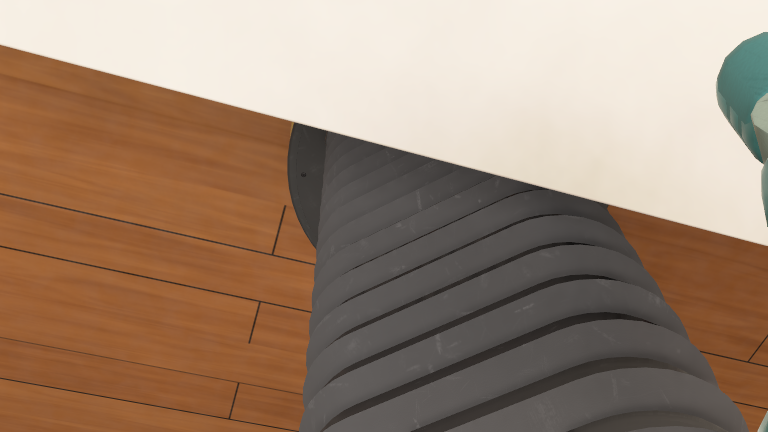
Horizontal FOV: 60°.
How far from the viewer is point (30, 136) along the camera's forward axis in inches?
51.19

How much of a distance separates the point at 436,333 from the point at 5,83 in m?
1.107

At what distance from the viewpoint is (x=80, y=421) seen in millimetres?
1694

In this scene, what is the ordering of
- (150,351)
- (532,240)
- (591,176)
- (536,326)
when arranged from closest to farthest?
1. (591,176)
2. (536,326)
3. (532,240)
4. (150,351)

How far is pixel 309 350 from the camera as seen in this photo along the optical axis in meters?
0.601

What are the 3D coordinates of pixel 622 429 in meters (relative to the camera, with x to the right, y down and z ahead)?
(0.127, 0.113, 0.357)

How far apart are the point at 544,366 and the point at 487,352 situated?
0.151 ft

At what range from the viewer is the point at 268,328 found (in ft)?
5.129

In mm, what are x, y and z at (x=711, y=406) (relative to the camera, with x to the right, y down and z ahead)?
(190, 111, 391)

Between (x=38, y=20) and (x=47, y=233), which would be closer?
(x=38, y=20)

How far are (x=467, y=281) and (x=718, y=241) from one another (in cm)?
117.8

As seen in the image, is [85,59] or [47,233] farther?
[47,233]

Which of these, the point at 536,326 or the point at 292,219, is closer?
the point at 536,326

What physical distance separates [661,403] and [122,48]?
34.3 cm

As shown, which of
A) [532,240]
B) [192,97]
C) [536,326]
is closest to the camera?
[536,326]

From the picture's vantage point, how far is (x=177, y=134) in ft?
4.295

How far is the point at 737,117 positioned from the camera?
0.108 meters

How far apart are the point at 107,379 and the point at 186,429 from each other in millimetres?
242

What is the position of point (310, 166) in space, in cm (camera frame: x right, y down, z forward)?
(-11.8, -7.9, 107.8)

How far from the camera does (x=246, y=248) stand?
1449 millimetres

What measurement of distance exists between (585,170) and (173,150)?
110.1 cm

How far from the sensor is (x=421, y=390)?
0.451 m

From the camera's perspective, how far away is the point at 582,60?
333 mm
